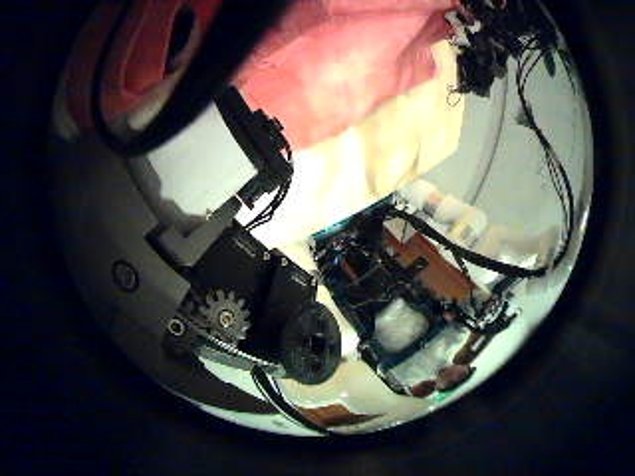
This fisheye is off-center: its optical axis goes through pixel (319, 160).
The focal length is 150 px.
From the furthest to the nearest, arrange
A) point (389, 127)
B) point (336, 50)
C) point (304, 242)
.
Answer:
point (304, 242) > point (389, 127) > point (336, 50)

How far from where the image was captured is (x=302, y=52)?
172mm

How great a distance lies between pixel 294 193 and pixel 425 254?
186.2cm

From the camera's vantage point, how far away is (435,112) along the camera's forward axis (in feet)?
1.219

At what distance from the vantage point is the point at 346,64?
8.67 inches

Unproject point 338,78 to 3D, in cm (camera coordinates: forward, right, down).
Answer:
(22.3, 3.0, -13.3)

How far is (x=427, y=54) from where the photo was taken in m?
0.276

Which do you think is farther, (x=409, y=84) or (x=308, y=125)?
(x=409, y=84)

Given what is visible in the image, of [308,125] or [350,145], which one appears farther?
[350,145]

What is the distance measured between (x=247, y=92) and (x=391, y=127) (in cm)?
29.9

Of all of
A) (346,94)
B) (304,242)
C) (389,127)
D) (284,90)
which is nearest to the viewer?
(284,90)

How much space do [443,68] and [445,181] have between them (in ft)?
3.739

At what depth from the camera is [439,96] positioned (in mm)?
354

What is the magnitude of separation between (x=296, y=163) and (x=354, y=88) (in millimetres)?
167

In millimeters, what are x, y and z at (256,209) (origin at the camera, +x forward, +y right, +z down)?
(264, -119, 92)

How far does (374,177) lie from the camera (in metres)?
0.362

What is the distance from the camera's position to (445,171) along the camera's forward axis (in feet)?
3.410

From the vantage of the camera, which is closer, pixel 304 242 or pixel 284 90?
pixel 284 90

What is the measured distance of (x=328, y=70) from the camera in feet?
0.673

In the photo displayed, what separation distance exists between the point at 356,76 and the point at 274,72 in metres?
0.144

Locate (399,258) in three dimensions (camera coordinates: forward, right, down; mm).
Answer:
(1369, 900, 1107)

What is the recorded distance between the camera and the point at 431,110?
359mm

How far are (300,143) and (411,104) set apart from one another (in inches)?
11.39
